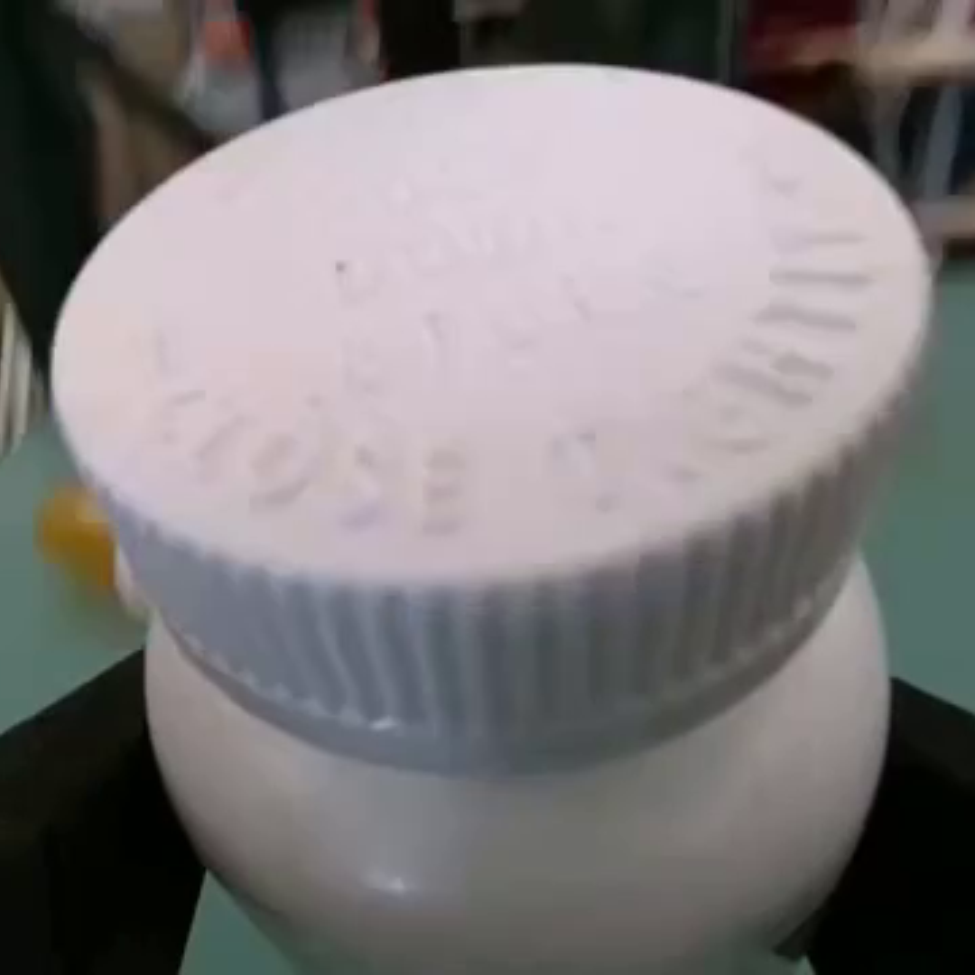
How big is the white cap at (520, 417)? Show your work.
Physical size ≈ 5.0 cm
Edge pixels: (60, 417), (897, 417)
Apparent size = 897 - 60 = 837 px
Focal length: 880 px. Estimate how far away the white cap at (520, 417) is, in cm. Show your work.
Distance from the camera = focal length · physical size / apparent size = 880 · 5.0 / 837 = 5.3 cm
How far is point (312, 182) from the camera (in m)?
0.067
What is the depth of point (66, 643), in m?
0.323
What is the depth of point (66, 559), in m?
0.352
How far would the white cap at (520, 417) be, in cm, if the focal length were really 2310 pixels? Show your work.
Distance from the camera = focal length · physical size / apparent size = 2310 · 5.0 / 837 = 13.8 cm
